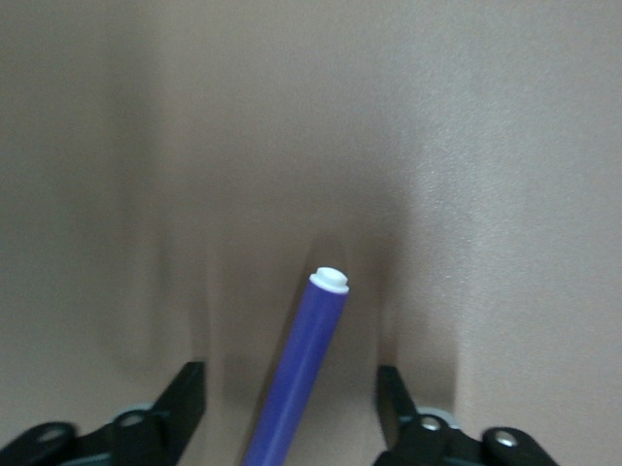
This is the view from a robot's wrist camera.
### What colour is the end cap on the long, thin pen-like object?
White

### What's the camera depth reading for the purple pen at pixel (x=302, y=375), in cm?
13.7 centimeters

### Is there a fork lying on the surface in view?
No, there isn't

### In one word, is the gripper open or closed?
Open

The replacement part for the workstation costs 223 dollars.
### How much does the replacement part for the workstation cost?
223 dollars

